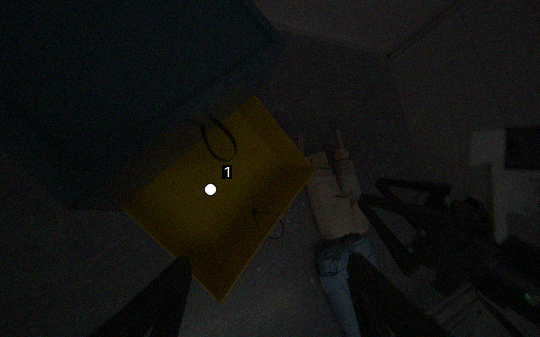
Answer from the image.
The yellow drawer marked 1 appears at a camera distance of 10.3 inches.
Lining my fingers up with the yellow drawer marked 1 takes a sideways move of 3.2 inches to the left.
